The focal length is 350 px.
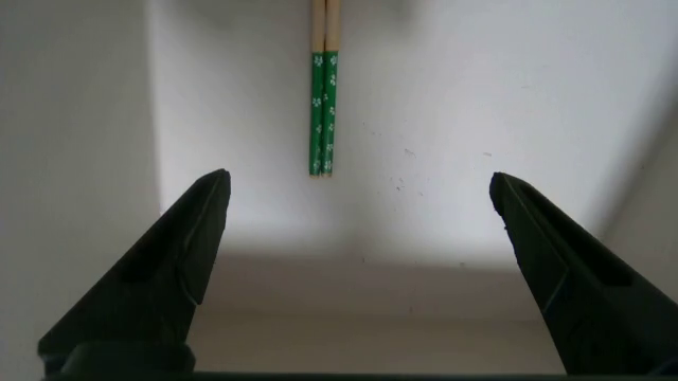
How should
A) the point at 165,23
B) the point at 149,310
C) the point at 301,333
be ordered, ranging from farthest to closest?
1. the point at 301,333
2. the point at 165,23
3. the point at 149,310

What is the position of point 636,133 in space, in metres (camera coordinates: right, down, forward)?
(0.197, -0.037, 0.225)

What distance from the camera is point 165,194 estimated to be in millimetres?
218

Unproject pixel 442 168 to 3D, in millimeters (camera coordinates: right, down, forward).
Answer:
(70, -14, 228)

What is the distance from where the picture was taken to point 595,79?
209 mm

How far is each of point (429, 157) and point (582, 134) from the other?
0.333 ft

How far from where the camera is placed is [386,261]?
25.9 cm

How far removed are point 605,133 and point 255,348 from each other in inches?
10.83

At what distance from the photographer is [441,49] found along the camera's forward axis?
0.197 m

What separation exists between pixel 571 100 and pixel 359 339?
0.216m

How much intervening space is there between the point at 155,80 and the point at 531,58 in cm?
21.7

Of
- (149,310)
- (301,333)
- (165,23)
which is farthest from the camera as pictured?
(301,333)

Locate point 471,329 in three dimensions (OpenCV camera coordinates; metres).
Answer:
(0.108, 0.113, 0.276)

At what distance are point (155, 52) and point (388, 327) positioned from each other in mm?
243

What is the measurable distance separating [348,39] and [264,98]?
0.059 metres

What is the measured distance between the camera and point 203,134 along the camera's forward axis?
0.208m

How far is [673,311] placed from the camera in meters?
0.068

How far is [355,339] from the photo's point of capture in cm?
25.5

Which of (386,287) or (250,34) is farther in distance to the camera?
(386,287)

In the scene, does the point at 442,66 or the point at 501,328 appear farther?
the point at 501,328

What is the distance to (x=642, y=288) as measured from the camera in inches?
2.89

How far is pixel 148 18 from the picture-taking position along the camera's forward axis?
178mm

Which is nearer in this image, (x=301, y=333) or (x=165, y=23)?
(x=165, y=23)
